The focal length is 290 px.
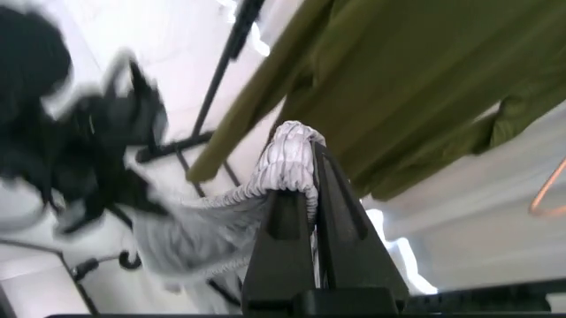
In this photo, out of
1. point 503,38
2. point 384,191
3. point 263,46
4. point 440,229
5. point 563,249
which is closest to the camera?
point 503,38

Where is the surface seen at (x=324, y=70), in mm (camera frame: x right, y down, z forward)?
(64, -128, 420)

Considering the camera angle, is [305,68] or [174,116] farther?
[174,116]

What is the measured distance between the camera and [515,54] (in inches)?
14.94

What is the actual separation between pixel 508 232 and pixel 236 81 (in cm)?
121.3

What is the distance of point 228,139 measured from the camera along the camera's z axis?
559 mm

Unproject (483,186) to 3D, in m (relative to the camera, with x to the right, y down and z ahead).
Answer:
(0.682, 0.099, 0.951)

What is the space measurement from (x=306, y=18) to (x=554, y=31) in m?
0.309

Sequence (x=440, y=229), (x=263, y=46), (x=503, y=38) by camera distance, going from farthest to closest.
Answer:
(x=263, y=46), (x=440, y=229), (x=503, y=38)

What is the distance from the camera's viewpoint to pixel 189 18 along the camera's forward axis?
4.567 ft

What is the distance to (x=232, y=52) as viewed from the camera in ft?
2.441

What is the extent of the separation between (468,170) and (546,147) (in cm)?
21.7

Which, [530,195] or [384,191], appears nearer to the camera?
[384,191]

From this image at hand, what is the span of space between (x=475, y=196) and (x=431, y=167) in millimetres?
538

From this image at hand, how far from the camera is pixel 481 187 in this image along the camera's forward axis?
0.956 meters

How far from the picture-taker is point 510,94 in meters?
0.433

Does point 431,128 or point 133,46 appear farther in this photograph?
point 133,46

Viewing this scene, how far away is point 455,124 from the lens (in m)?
0.491

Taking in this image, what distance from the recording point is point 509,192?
90.0 cm

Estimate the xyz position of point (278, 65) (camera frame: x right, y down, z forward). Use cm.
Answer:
(-0.3, -13.8, 43.1)

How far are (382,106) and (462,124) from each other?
0.494 feet

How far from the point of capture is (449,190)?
103.4cm

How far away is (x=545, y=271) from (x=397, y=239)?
485mm
